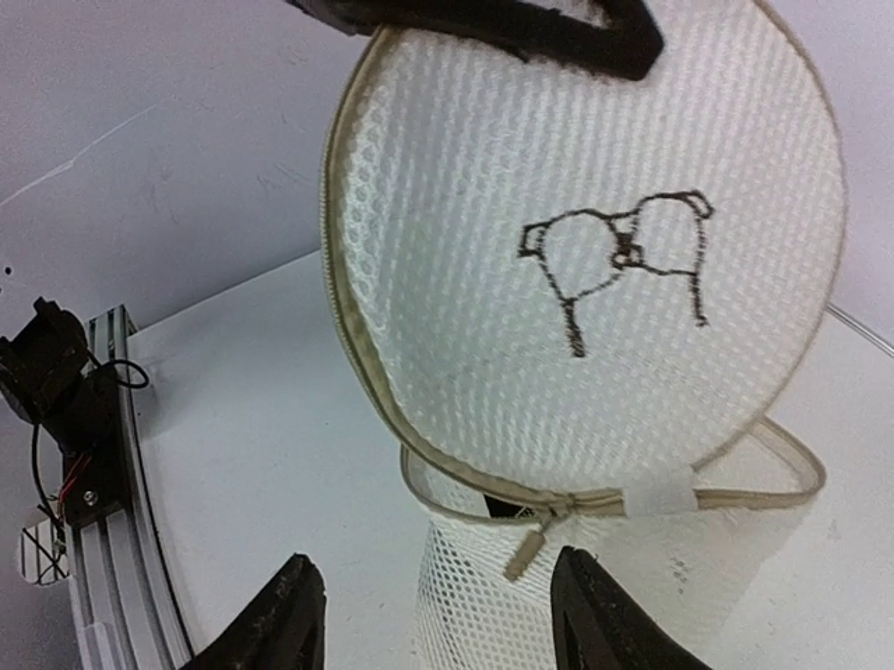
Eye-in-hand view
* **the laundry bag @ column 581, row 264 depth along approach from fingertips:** 0.052 m
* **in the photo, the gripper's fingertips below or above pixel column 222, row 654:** above
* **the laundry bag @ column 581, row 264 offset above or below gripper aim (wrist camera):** 0.052 m up
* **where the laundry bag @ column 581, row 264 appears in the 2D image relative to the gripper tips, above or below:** above
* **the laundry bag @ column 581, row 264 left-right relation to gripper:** right
